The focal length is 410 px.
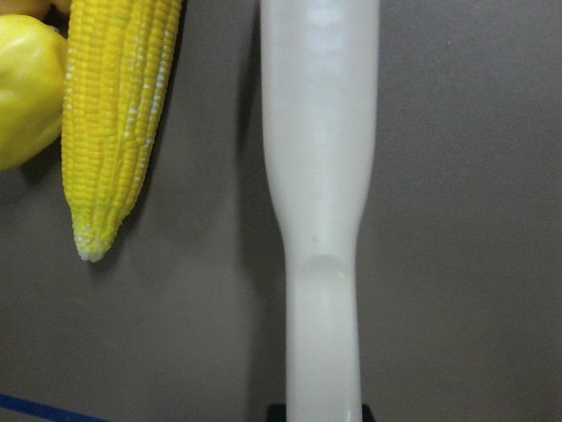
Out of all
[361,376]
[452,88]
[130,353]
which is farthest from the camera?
[130,353]

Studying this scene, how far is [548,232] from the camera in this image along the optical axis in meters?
0.216

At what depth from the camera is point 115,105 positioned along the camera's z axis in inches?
7.93

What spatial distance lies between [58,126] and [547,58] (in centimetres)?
26.6

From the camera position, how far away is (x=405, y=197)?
0.740 feet

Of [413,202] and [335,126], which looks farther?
[413,202]

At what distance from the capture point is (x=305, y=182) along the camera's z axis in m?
0.137

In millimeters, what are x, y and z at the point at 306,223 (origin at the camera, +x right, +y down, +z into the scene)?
(8, 5, 137)

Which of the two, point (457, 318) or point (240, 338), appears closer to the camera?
point (457, 318)

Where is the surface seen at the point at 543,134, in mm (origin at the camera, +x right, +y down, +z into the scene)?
(137, -39, 212)

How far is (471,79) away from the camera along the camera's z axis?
0.215 meters

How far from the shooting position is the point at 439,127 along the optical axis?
21.9 cm

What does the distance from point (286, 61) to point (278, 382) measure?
0.622 ft

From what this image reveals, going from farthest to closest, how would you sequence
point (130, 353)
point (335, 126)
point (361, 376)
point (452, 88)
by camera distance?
point (130, 353) → point (361, 376) → point (452, 88) → point (335, 126)

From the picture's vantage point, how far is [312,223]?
136 mm

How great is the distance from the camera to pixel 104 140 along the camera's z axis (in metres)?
0.206

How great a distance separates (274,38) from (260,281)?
5.70 inches

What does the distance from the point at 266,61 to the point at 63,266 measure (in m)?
0.201

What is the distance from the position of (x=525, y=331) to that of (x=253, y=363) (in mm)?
156

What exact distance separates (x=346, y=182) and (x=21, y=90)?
0.570 feet

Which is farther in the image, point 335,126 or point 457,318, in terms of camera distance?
point 457,318

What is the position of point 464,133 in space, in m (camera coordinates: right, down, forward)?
(0.098, -0.041, 0.218)

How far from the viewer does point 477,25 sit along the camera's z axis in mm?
212
